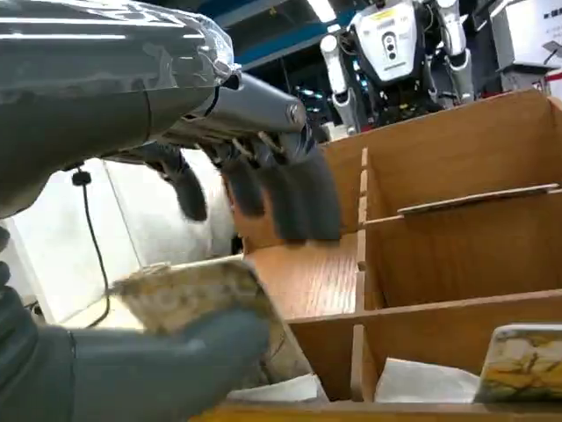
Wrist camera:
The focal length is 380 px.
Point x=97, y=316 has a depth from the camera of 20.1 in.
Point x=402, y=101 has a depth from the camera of 71.1 in.
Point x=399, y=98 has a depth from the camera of 71.0 in.
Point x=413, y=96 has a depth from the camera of 70.5 in.
